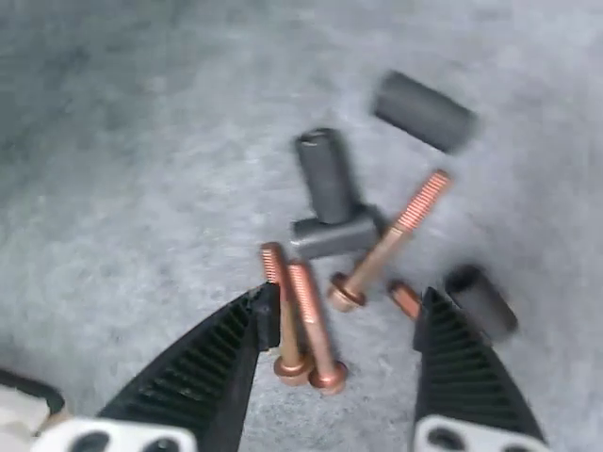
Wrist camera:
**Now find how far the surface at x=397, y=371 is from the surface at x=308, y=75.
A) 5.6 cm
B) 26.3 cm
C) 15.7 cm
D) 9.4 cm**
C

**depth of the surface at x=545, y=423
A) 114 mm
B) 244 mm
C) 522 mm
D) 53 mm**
B

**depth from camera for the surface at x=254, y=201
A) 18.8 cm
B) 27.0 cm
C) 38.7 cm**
A

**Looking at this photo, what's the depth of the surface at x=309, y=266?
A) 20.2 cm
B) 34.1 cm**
A

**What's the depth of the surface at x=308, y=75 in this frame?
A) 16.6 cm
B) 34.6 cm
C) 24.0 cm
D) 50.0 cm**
A

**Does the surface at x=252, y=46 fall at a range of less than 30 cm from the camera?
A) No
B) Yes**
B

